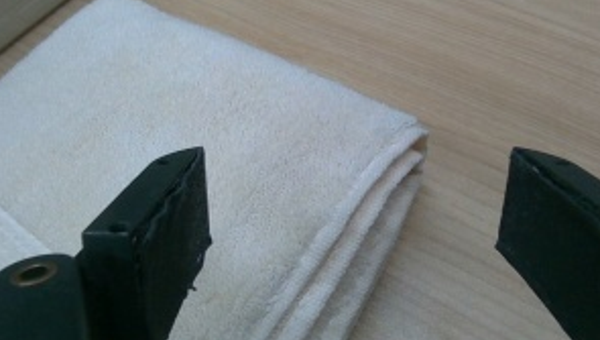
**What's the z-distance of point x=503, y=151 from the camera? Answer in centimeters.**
18cm.

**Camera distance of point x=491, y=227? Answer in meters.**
0.16m.

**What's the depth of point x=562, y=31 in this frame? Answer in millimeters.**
205mm.

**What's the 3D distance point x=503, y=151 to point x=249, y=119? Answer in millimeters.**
104mm.

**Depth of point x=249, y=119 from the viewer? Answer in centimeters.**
15cm.

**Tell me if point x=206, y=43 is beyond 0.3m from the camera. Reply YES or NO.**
NO.

